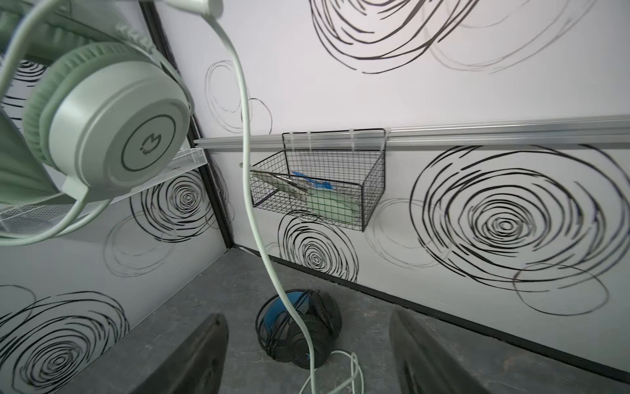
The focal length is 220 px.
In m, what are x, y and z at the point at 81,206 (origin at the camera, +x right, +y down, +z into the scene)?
(-0.171, 0.007, 0.166)

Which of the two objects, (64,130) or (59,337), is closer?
(64,130)

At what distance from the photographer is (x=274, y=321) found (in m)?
0.576

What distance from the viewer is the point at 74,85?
13.2cm

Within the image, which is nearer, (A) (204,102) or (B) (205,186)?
(A) (204,102)

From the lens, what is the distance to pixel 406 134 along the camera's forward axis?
0.421 m

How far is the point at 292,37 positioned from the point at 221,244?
78.6cm

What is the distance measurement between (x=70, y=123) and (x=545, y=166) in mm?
583

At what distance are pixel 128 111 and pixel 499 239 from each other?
0.599 m

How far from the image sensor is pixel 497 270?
1.525 feet

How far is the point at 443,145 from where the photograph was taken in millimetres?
427

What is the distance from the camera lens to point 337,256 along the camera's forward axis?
2.308ft

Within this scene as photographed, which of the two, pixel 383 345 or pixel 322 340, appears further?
pixel 383 345

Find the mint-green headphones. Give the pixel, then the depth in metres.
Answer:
(112, 136), 0.144 metres

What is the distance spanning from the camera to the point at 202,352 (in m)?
0.072

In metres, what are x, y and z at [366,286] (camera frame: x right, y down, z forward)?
(0.178, 0.259, 0.674)

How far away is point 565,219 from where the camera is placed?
376 millimetres

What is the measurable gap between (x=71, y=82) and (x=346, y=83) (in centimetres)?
43.7
